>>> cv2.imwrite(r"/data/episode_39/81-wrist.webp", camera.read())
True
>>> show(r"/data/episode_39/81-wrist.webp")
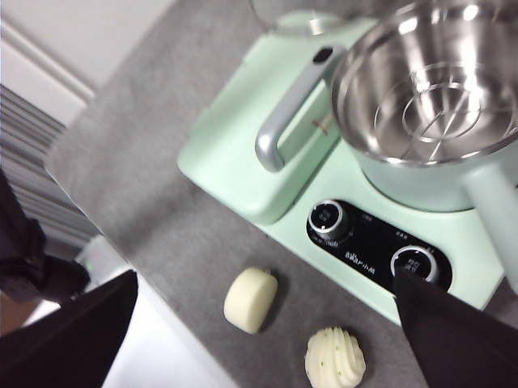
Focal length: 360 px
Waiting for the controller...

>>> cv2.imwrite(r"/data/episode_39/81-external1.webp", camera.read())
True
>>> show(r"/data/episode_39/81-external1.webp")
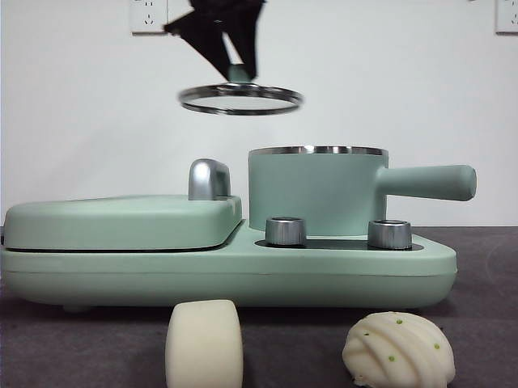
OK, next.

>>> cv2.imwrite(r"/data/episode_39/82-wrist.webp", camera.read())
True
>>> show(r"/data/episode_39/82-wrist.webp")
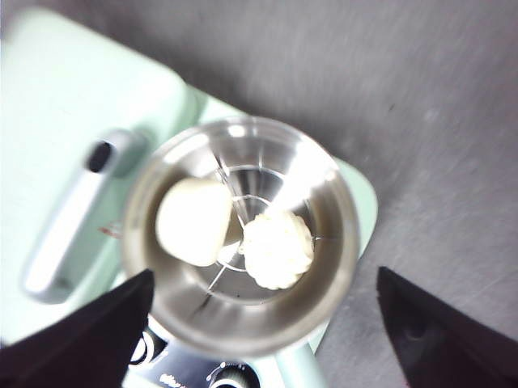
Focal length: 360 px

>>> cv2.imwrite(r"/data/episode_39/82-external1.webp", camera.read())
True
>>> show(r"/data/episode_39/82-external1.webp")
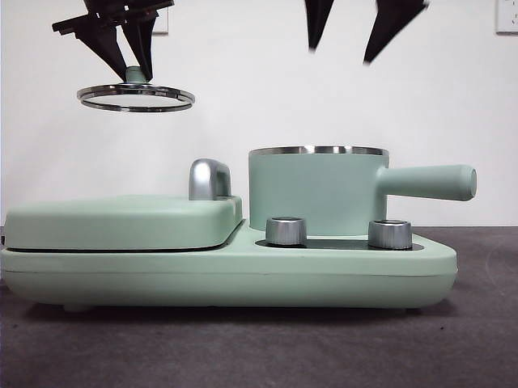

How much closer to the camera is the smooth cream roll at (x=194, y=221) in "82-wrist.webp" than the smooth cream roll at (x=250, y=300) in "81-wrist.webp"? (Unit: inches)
4.5 inches
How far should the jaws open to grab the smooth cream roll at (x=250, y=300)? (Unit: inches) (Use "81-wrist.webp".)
about 1.9 inches
